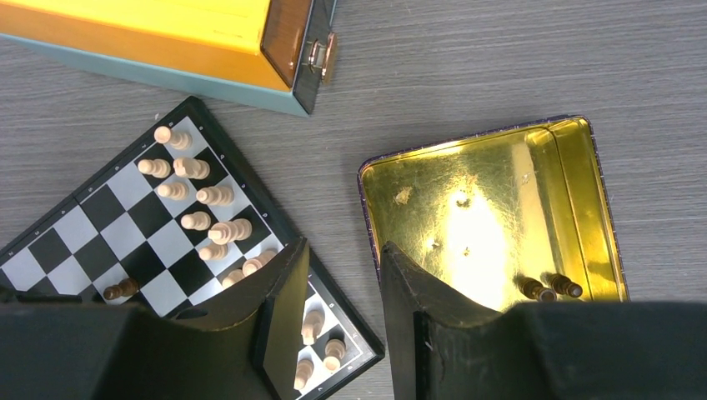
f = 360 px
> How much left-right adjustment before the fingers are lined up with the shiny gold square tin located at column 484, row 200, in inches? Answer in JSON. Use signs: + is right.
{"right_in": 4.7}
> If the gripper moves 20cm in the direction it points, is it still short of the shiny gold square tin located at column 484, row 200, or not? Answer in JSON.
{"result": false}
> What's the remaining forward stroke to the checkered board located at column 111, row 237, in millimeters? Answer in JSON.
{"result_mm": 101}
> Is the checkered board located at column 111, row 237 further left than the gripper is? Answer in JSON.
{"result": true}
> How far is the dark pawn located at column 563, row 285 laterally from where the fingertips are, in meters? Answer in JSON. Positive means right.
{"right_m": 0.175}
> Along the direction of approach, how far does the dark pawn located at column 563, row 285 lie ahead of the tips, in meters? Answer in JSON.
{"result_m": 0.052}
